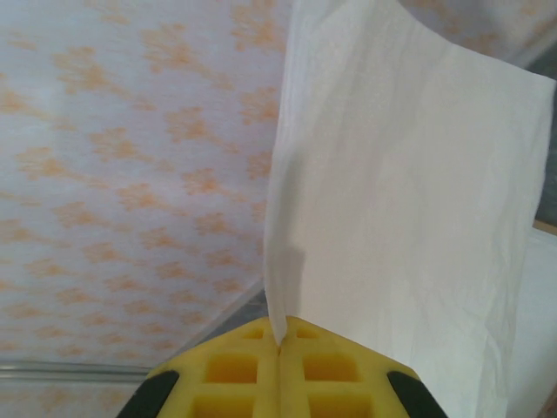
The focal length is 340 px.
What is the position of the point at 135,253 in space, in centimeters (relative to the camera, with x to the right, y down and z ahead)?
(-24.8, 8.1, 57.4)

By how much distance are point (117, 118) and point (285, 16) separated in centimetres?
22.5

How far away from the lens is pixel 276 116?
17.37 inches

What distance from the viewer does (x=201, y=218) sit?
544 mm

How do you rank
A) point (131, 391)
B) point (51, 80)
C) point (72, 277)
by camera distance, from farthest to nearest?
point (131, 391), point (72, 277), point (51, 80)

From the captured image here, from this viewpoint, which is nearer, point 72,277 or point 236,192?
point 236,192

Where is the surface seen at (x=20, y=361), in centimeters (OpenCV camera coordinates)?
(-57.0, 33.9, 73.5)

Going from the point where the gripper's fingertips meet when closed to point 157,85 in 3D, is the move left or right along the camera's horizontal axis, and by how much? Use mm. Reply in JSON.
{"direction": "left", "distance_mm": 140}

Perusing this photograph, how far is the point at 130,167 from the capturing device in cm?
45.0

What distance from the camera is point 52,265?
550mm

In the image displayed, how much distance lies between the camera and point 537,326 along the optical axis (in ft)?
0.95

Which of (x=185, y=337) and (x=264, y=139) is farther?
(x=185, y=337)

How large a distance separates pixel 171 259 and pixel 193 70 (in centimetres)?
35.0

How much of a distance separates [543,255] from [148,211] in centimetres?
48.7

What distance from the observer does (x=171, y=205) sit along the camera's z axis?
0.51 meters

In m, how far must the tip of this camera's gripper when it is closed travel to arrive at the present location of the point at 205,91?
0.36

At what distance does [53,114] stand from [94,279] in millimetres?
330

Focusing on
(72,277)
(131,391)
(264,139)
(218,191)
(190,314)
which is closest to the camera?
(264,139)

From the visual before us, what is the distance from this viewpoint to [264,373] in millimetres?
64

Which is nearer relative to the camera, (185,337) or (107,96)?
(107,96)

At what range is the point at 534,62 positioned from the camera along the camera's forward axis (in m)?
0.41

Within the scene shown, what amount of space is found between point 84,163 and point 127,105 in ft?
0.34

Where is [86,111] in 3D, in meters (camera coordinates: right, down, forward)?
(-0.223, -0.108, 0.385)

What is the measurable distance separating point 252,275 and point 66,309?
359 millimetres

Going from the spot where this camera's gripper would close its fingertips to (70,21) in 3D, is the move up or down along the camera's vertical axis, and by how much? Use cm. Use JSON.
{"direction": "up", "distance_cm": 21.1}

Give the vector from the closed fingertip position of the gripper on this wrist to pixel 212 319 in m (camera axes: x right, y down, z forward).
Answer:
(-0.159, 0.224, 0.685)

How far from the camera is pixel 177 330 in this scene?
2.579 feet
